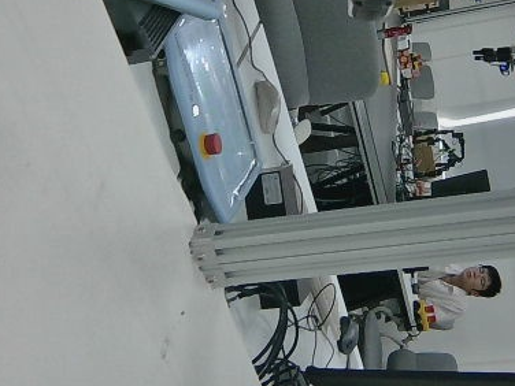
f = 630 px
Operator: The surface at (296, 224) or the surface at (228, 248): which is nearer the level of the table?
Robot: The surface at (228, 248)
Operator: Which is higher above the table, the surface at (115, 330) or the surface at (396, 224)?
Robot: The surface at (396, 224)
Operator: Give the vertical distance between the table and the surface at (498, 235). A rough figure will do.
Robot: 31 centimeters
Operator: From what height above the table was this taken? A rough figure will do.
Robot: 30 centimeters
